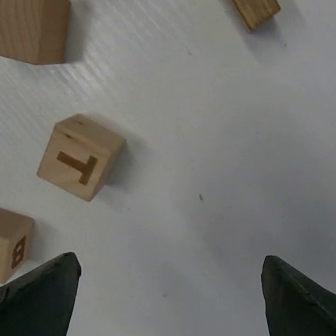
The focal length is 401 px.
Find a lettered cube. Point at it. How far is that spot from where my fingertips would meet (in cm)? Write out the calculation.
Where the fingertips would meet: at (168, 264), depth ≈ 14.9 cm
Lettered cube: at (81, 157), depth ≈ 19.0 cm
Ahead = object depth - fingertip depth = 19.0 - 14.9 = 4.1 cm
Right of the fingertips ≈ -4.3 cm
Down from the fingertips ≈ -4.5 cm
Total distance = sqrt(ahead^2 + right^2 + down^2) = sqrt(4.1^2 + (-4.3)^2 + (-4.5)^2) = 7.5 cm
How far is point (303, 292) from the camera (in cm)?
10.3
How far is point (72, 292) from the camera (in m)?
0.149
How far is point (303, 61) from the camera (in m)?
0.191
